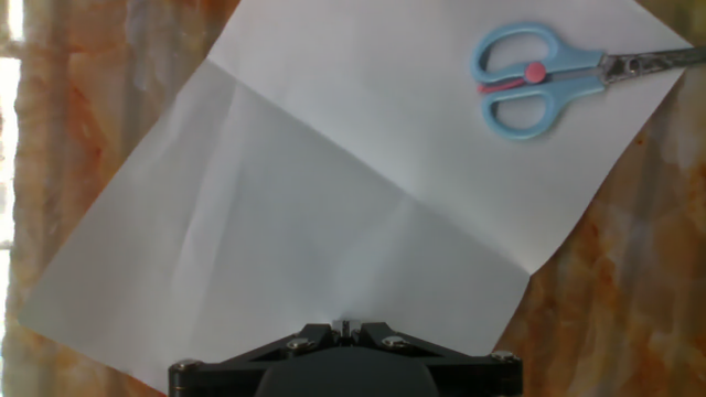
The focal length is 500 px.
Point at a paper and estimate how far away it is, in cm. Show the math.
Position in the image: (320, 199)
Edge pixels: (196, 73), (521, 296)
Span in pixels = sqrt((521 - 196)^2 + (296 - 73)^2) = 394 px
True span ≈ 21.2 cm
Distance from the camera = focal length * true span / span in pixels = 500 * 21.2 / 394 = 26.9 cm
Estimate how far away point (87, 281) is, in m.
0.28
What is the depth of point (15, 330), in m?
0.28
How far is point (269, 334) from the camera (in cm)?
27.7
